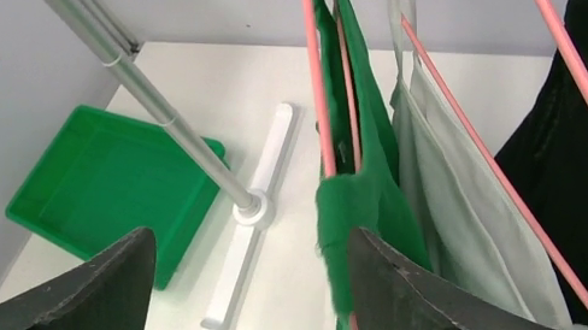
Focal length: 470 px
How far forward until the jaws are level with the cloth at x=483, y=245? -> About 7.4 cm
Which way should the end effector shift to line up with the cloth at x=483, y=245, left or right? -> Right
